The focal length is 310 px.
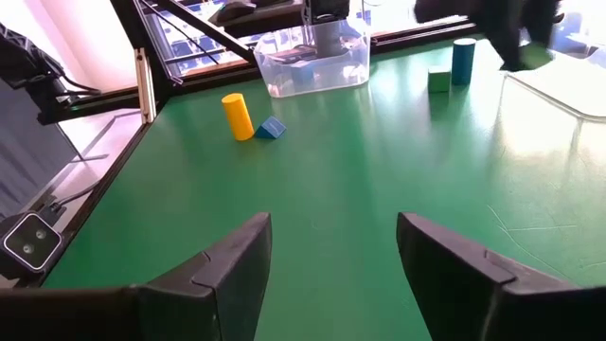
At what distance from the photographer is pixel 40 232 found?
0.994 ft

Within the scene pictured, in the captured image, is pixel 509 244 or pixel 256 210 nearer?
pixel 509 244

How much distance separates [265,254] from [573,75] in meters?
0.545

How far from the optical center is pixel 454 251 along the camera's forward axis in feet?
0.242

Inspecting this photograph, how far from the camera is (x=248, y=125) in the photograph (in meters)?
0.448

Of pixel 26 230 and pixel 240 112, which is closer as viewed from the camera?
pixel 26 230

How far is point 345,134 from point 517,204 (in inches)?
8.51

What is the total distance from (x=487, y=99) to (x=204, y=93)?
0.529 m

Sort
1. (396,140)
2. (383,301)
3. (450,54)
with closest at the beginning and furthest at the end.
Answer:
(383,301) < (396,140) < (450,54)

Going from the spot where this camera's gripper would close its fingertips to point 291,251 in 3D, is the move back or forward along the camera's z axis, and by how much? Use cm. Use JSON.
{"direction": "forward", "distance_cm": 16.7}

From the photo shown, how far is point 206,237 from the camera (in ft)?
1.010

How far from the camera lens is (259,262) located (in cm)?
8.9

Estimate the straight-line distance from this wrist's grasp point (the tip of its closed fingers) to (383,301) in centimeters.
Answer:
14.4

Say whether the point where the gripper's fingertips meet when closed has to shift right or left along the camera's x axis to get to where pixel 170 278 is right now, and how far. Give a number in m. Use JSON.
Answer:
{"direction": "left", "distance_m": 0.039}

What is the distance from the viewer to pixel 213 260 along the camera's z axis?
7.0 cm

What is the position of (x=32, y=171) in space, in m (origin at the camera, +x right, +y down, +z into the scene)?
(-1.939, -0.001, 2.143)

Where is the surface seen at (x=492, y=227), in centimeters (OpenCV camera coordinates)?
(15.4, 4.7, 26.0)

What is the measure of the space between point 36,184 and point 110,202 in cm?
245.2

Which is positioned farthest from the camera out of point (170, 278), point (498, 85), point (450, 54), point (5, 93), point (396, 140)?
point (5, 93)

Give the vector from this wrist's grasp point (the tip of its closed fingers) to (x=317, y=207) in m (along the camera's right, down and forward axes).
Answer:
(-0.003, 0.018, 0.206)

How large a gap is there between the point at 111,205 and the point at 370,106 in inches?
14.98

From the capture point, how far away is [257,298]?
8.7 cm

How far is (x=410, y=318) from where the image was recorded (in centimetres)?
21.1

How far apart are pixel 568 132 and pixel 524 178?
107 mm

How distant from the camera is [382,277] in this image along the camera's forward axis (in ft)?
0.788

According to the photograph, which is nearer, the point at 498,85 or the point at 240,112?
the point at 240,112

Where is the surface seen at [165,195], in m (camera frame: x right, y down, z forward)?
(-0.177, 0.029, 0.378)
